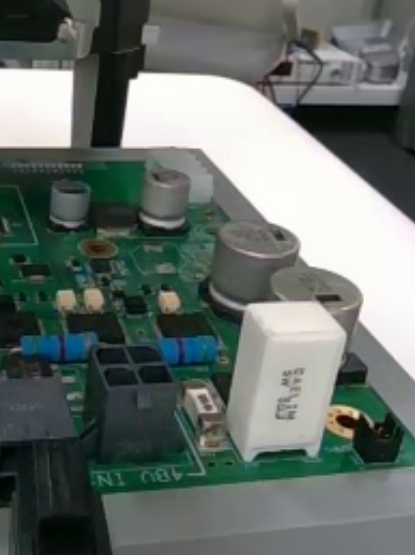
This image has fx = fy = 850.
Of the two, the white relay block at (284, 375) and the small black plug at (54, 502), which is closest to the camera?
the small black plug
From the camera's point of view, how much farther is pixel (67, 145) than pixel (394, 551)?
20.7 inches
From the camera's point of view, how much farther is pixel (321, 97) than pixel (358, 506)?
112.3 inches
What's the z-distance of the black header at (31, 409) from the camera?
5.2 inches
